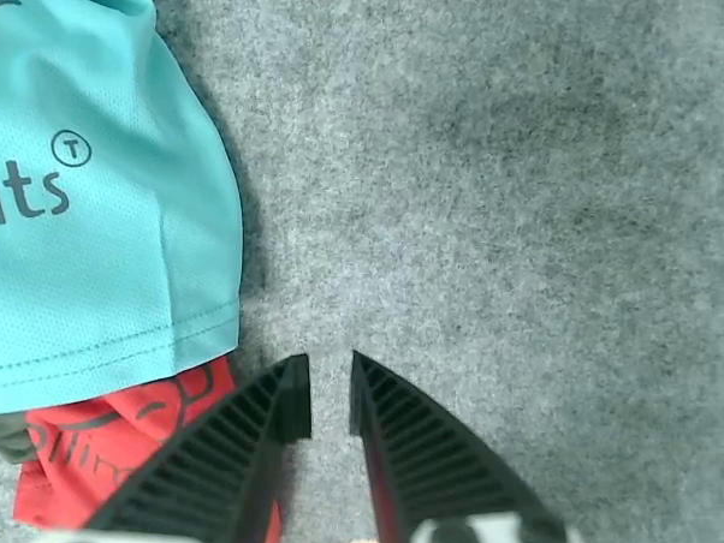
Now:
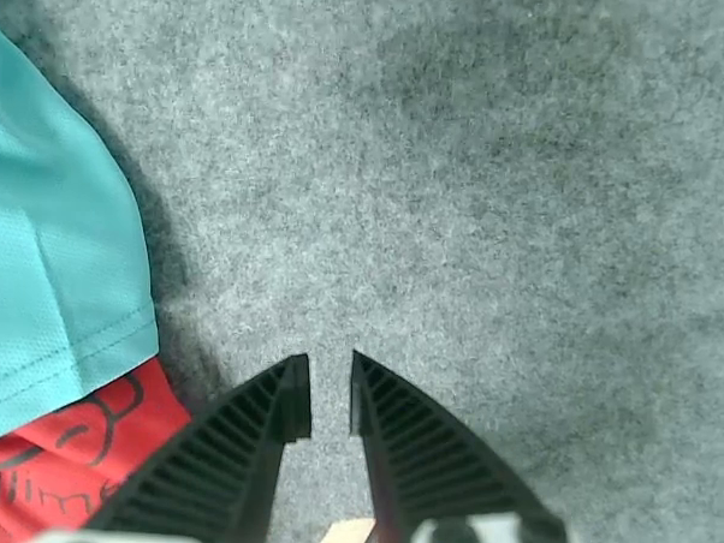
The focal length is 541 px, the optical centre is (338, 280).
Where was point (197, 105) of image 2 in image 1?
[315, 125]
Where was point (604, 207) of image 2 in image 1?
[666, 289]
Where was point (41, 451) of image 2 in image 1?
[118, 419]
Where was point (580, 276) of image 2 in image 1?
[632, 349]
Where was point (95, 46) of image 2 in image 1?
[234, 54]
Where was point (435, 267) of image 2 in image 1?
[501, 315]
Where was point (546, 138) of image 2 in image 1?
[626, 217]
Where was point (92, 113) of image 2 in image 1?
[215, 113]
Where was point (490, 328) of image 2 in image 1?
[539, 381]
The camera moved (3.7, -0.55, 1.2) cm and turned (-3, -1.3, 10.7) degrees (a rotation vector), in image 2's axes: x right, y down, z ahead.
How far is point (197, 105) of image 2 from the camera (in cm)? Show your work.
In image 1: (315, 125)
Lens distortion: small
Corrected for the turn = (315, 125) rotated by (3, 1.3, -10.7) degrees = (295, 100)
Disparity in x = 295 - 197 = 98 px
Pixels from centre = 295 - 338 = -43 px
Depth = (focal length * move right - pixels from centre * move ahead) / disparity = (541 * 3.7 - (-43) * 1.2) / 98 = (2001.7 - (-51.6)) / 98 = 2053.3 / 98 = 21.0 cm
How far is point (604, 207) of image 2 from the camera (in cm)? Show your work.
In image 1: (666, 289)
Lens distortion: small
Corrected for the turn = (666, 289) rotated by (3, 1.3, -10.7) degrees = (677, 197)
Disparity in x = 677 - 604 = 73 px
Pixels from centre = 677 - 338 = 339 px
Depth = (focal length * move right - pixels from centre * move ahead) / disparity = (541 * 3.7 - 339 * 1.2) / 73 = (2001.7 - 406.8) / 73 = 1594.9 / 73 = 21.8 cm
